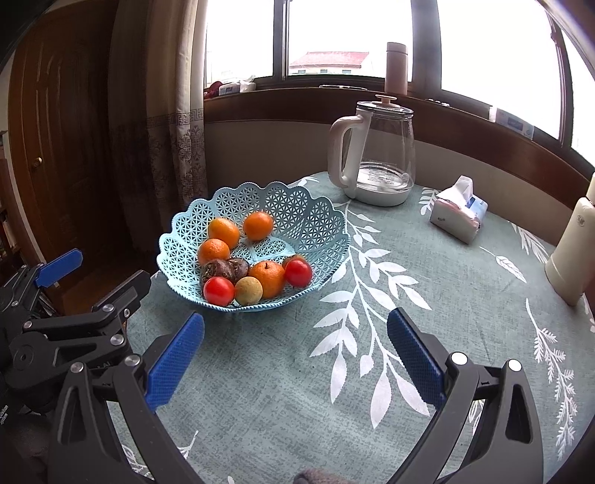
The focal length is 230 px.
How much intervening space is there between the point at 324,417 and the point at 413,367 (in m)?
0.109

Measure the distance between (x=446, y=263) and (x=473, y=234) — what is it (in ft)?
0.331

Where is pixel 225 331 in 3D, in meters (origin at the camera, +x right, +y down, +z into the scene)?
(-0.069, 0.084, 0.206)

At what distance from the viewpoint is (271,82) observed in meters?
0.722

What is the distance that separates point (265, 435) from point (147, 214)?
1.450 metres

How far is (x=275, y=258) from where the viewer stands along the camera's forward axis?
28.7cm

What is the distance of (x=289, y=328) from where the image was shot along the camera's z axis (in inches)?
8.48

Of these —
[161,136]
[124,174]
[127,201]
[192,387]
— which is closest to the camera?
[192,387]

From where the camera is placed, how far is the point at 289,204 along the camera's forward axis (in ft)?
1.073

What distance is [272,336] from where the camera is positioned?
20.8 cm

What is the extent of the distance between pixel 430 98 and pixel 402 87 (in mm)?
148

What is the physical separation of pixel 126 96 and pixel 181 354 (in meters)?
1.453

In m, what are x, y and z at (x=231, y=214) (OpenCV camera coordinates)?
(-0.094, -0.046, 0.325)

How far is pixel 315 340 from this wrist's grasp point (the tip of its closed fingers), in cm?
9.3

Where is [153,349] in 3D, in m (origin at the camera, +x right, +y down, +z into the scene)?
(-0.057, 0.042, 0.072)

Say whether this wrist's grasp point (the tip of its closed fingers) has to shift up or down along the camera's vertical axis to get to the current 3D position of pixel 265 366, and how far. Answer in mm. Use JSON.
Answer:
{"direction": "down", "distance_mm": 69}

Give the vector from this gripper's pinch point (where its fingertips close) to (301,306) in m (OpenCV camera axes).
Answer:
(0.005, 0.028, 0.108)

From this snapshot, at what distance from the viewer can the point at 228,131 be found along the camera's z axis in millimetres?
813

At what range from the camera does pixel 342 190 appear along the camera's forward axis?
463 millimetres

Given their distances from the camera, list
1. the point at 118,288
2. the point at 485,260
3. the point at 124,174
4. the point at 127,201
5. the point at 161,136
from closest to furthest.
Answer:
the point at 118,288, the point at 485,260, the point at 161,136, the point at 124,174, the point at 127,201

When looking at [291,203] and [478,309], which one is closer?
[478,309]

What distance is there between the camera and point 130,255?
1386 mm

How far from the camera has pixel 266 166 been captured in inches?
31.65

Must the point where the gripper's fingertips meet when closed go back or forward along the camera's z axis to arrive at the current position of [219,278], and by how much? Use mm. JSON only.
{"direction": "forward", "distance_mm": 65}

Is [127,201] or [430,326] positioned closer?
[430,326]

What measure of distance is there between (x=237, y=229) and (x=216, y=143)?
0.768m

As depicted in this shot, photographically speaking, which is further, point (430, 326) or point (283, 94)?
point (283, 94)
